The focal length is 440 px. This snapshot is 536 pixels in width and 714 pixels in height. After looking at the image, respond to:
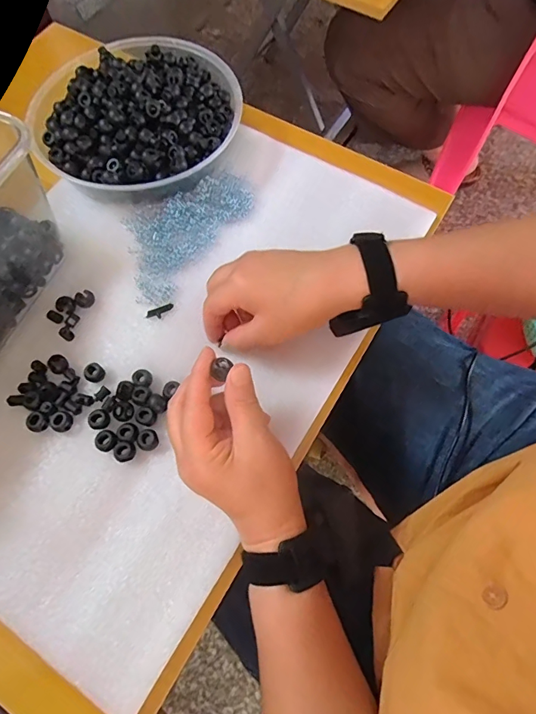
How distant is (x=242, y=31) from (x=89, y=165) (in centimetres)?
114.3

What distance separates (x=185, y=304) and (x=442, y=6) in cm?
65.4

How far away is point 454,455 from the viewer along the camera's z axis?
433mm

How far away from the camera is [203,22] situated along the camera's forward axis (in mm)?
1327

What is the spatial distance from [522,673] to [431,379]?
10.92 inches

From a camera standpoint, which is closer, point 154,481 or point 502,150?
point 154,481

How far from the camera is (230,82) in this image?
488 millimetres

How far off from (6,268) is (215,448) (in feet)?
0.791

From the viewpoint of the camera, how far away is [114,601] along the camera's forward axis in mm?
333

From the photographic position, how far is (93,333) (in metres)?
0.418

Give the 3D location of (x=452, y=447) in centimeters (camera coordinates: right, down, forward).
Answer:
(18.2, 9.0, 43.5)

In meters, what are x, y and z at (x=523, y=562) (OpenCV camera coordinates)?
(0.136, 0.109, 0.234)

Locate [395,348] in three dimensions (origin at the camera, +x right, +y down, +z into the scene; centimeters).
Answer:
(13.4, -0.9, 46.3)

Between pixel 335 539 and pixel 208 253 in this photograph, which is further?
pixel 208 253

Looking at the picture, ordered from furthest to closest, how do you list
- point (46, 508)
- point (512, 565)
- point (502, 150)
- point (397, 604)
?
point (502, 150)
point (46, 508)
point (397, 604)
point (512, 565)

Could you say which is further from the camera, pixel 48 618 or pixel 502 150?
pixel 502 150

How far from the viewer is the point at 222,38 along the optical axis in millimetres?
1269

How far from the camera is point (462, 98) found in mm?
752

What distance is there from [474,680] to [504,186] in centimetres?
112.4

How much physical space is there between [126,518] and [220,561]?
84mm

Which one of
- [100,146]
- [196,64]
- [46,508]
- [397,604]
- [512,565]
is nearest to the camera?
[512,565]

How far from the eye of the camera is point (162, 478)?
368mm

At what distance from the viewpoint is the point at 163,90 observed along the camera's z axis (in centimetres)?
45.9
